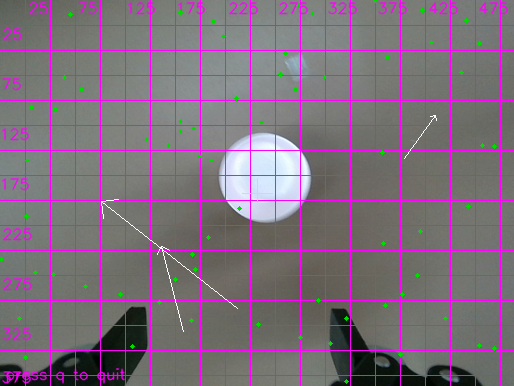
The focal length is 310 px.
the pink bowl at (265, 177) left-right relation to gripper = right
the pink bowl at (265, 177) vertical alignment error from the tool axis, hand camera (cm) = up: 6.3
